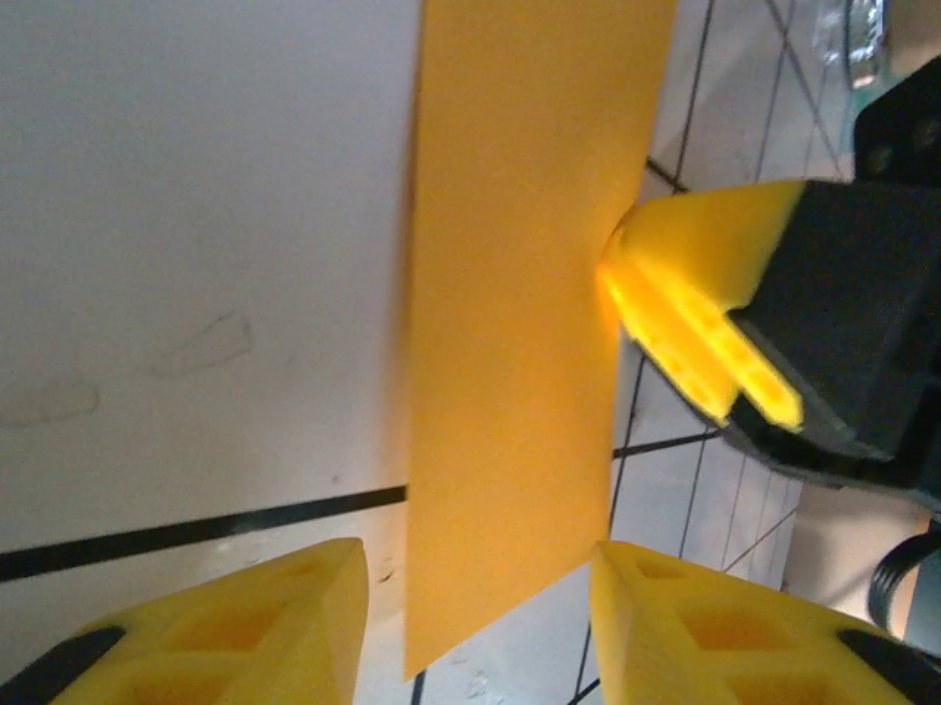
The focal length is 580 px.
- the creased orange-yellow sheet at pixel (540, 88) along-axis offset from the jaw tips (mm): 84
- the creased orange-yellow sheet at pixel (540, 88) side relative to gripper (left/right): right
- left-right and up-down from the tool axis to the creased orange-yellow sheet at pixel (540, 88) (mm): 15 right, then 68 up
